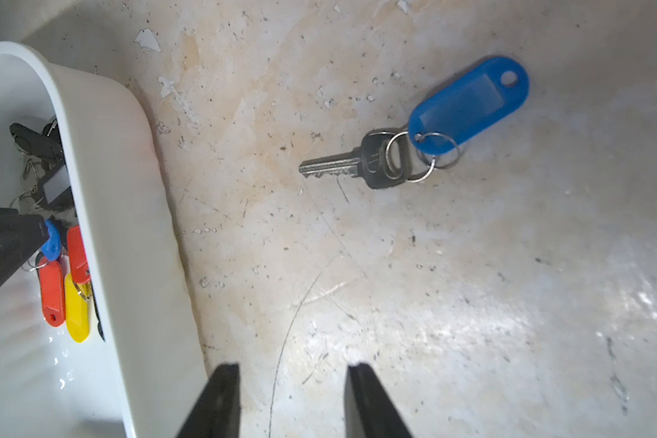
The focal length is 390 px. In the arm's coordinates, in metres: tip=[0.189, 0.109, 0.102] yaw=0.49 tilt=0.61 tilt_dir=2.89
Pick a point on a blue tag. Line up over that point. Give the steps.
Blue tag: at (485, 94)
Going straight down, the gripper lands at: (372, 271)
Error right in the image: about 0.044 m
Error up in the image: about 0.073 m
Image right, in the arm's axes = (cos(yaw), sin(yaw)) = (cos(0.49), sin(0.49)) = (0.882, 0.471)
Image up, in the arm's axes = (-sin(yaw), cos(yaw)) = (-0.471, 0.882)
Move = error right * image right + error up * image up = 0.044 * (0.882, 0.471) + 0.073 * (-0.471, 0.882) = (0.004, 0.085) m
Goal = tip + move = (0.189, 0.109) + (0.004, 0.085) = (0.193, 0.194) m
Distance to move = sqrt(0.004^2 + 0.085^2) = 0.085 m
Lined up before the move (within 0.02 m)? 0.085 >= 0.02, so no
